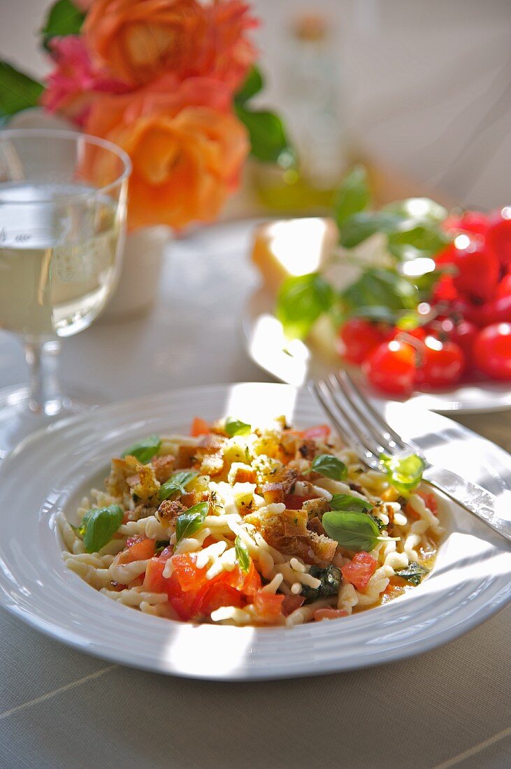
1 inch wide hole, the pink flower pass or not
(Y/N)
N
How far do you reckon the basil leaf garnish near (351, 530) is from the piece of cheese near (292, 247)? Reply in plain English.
The Euclidean distance from the basil leaf garnish near (351, 530) to the piece of cheese near (292, 247) measures 13.1 inches.
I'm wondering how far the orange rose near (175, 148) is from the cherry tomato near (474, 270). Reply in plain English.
The distance of the cherry tomato near (474, 270) from the orange rose near (175, 148) is about 8.4 inches.
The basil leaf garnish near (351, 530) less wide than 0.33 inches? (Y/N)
N
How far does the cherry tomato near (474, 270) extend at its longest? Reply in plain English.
In real life, the cherry tomato near (474, 270) is about 1.8 inches long.
